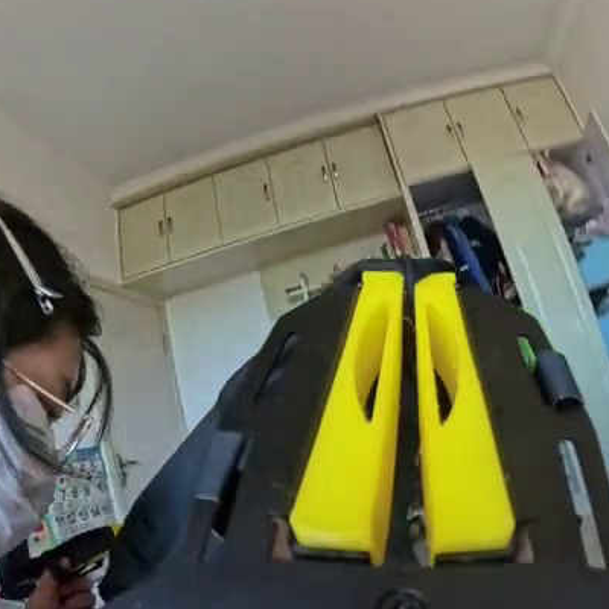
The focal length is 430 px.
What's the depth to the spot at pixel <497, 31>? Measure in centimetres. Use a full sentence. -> The spot at pixel <497, 31> appears at a camera distance of 208.3 centimetres.
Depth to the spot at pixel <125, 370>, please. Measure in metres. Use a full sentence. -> The camera sees the spot at pixel <125, 370> at a depth of 2.774 metres.
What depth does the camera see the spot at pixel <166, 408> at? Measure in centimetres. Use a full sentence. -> Seen from the camera, the spot at pixel <166, 408> lies at a depth of 309.8 centimetres.
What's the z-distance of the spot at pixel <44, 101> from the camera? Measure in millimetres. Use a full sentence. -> Relative to the camera, the spot at pixel <44, 101> sits at a depth of 2081 millimetres.
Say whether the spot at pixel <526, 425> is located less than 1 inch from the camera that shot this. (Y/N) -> N.
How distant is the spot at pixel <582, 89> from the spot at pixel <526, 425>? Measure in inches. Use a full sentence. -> In the real scene, the spot at pixel <526, 425> and the spot at pixel <582, 89> are separated by 120.5 inches, point to point.
